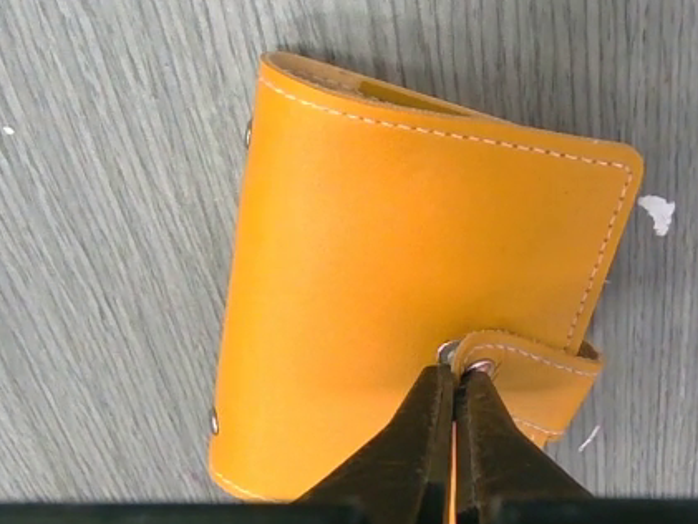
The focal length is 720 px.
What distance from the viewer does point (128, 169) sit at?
160 mm

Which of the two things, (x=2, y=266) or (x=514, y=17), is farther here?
(x=2, y=266)

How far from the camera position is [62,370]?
0.624 feet

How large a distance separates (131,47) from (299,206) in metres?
0.047

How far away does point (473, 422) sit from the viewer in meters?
0.105

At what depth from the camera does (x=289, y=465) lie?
6.53 inches

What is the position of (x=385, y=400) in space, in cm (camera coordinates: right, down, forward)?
(0.8, 3.0, 15.3)

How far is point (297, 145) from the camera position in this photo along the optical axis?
0.129 metres

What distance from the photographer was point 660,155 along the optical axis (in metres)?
0.140

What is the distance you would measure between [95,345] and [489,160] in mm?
111

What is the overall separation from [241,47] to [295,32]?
11mm

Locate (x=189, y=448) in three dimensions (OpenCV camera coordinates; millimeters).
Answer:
(-41, 50, 197)

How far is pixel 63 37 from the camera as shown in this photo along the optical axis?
149 mm

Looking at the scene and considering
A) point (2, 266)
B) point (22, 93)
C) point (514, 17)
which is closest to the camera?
point (514, 17)

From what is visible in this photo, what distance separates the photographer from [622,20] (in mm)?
130

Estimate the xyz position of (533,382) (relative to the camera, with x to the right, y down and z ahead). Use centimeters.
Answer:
(3.9, 2.5, 14.6)

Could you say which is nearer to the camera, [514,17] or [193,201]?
[514,17]

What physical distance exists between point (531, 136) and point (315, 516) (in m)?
0.101

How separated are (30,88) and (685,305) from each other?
0.146 meters

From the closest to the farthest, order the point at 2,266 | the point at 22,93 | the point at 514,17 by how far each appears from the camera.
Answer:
the point at 514,17 < the point at 22,93 < the point at 2,266

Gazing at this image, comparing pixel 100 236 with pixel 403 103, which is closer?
pixel 403 103

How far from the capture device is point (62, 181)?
0.164 metres

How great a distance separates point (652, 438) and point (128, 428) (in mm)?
137
